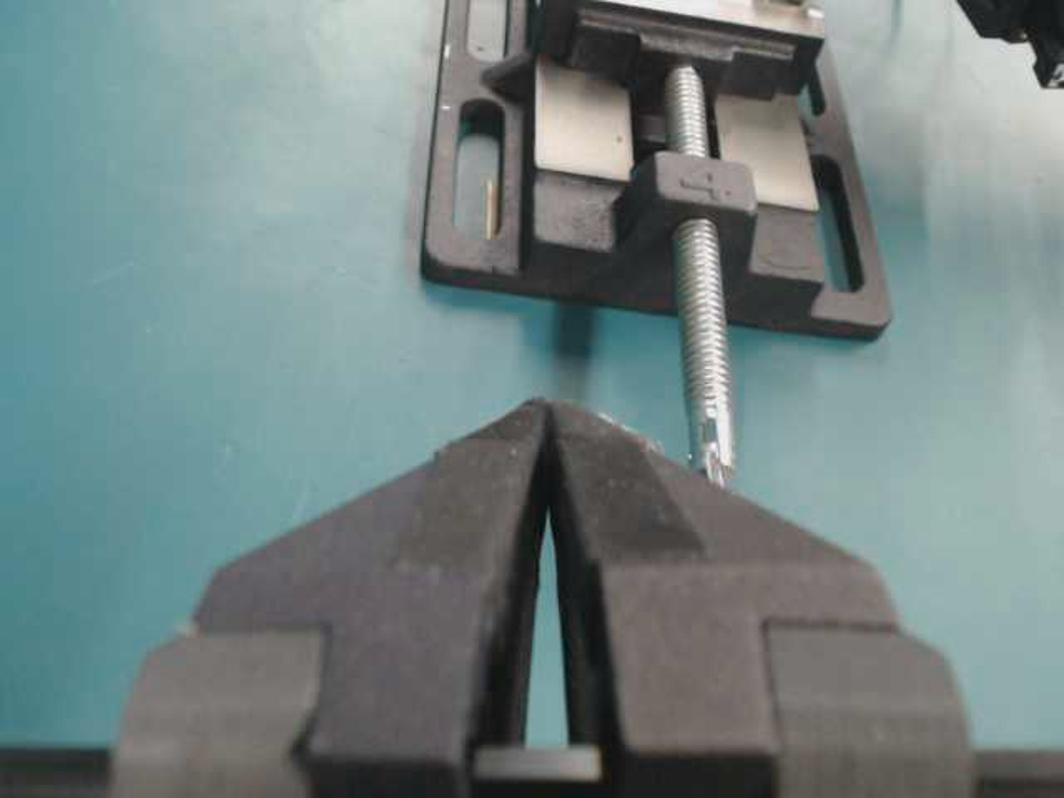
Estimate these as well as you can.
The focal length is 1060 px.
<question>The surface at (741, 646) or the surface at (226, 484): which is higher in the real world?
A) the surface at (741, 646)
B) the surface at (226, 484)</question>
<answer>A)</answer>
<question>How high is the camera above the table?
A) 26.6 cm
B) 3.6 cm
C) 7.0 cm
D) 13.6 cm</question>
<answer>A)</answer>
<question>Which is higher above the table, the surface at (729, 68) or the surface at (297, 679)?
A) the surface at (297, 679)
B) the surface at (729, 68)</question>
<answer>A)</answer>
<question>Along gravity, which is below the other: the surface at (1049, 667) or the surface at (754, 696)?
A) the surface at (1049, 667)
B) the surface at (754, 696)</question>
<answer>A)</answer>
